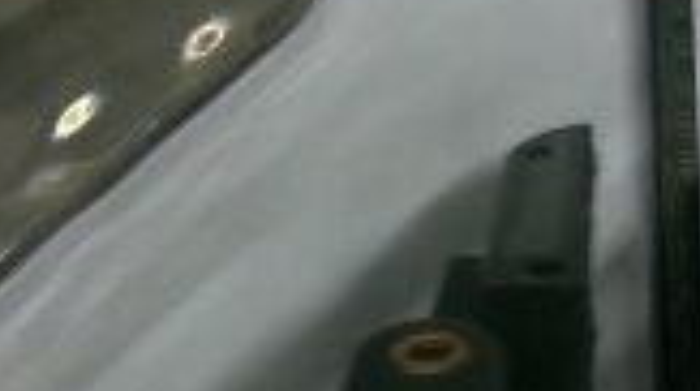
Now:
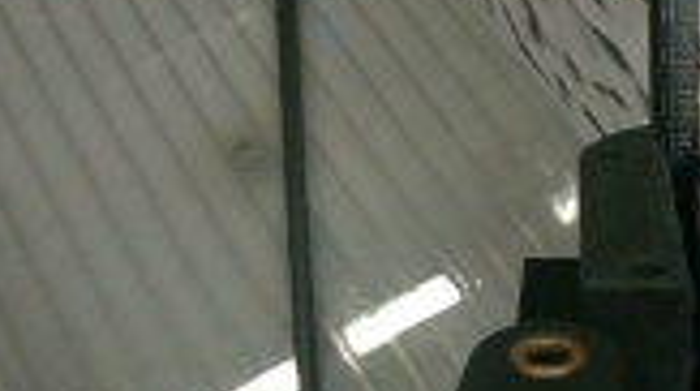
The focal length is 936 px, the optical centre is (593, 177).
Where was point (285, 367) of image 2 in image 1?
out of view
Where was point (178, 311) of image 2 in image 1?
out of view
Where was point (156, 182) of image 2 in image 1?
out of view
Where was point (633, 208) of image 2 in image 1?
on the gripper
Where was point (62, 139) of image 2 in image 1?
out of view
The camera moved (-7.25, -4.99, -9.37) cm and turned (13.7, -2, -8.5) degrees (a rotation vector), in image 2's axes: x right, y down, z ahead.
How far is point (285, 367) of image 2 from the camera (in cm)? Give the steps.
In image 1: out of view, so can't triangulate
Depth by eye ≈ 21.5 cm
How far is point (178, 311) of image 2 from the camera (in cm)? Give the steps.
In image 1: out of view, so can't triangulate
Depth by eye ≈ 22.0 cm
